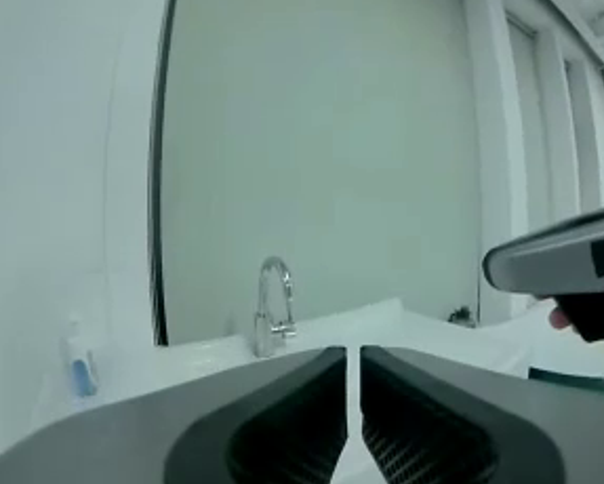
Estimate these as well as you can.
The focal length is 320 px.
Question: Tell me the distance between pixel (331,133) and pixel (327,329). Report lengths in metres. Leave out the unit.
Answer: 0.665

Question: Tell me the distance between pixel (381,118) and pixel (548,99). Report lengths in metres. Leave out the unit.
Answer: 1.860

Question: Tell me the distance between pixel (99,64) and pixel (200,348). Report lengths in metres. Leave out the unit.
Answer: 0.717

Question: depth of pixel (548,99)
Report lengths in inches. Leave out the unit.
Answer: 74.7

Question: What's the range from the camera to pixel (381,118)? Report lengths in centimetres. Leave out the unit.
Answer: 119.2

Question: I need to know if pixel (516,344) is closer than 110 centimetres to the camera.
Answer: yes

